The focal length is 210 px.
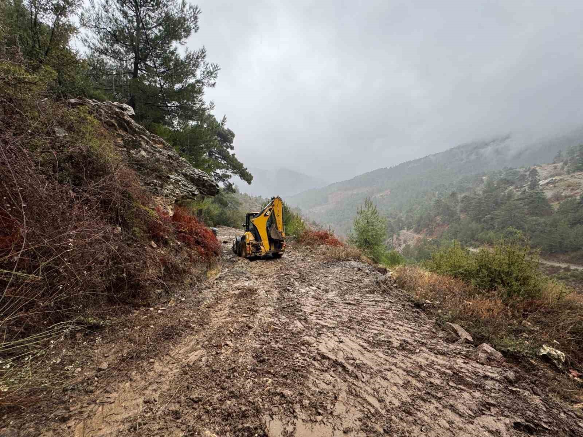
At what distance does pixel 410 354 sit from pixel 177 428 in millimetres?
2605

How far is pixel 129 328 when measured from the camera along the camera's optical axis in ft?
9.19

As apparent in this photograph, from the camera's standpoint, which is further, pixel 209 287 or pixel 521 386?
pixel 209 287

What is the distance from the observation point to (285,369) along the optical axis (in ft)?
7.53

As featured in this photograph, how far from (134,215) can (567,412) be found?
20.4 ft

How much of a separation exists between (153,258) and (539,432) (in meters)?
5.12

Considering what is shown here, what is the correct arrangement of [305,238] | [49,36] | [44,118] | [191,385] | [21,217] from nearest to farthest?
[191,385]
[21,217]
[44,118]
[49,36]
[305,238]

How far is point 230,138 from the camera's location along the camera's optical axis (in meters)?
20.4

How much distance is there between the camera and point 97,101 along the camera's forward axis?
6301mm

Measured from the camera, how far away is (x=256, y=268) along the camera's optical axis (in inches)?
249

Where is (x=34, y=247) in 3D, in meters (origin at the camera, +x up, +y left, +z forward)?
(-0.30, 2.68, 2.21)

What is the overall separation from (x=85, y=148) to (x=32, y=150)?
666 millimetres

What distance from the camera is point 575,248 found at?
41.6 m

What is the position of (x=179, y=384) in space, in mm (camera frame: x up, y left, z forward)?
(-1626, 1097, 2078)

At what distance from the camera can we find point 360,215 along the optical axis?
14.3 meters

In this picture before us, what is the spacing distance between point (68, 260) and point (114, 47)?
10767 millimetres

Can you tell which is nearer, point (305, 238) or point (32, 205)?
point (32, 205)

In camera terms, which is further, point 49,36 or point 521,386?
point 49,36

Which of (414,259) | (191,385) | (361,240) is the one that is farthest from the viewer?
(414,259)

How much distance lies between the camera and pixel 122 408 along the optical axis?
5.92 feet

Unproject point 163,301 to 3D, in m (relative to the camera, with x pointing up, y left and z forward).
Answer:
(-1.42, 2.20, 3.63)

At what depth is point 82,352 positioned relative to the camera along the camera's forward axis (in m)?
2.32

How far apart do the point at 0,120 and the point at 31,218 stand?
63.1 inches
